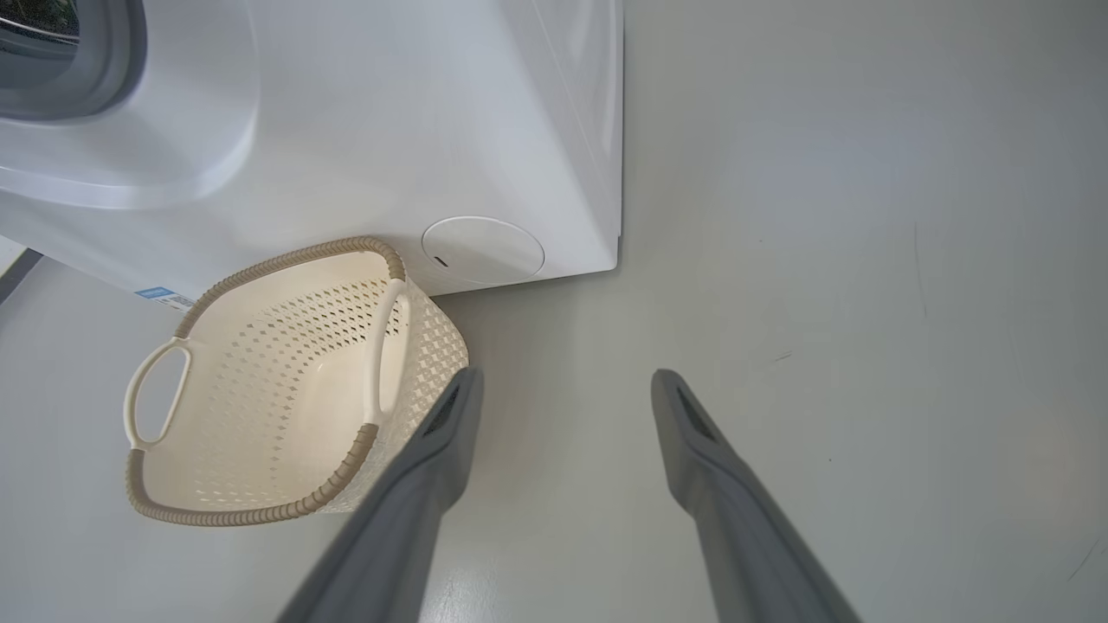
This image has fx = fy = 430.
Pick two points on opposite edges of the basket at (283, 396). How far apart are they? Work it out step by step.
Physical size ~ 25.3 cm
Edge pixels: (170, 522), (403, 265)
Size in the image = sqrt((403 - 170)**2 + (522 - 265)**2) = 347 px
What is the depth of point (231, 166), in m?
0.302
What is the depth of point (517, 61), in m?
0.216
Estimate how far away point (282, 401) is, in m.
0.477
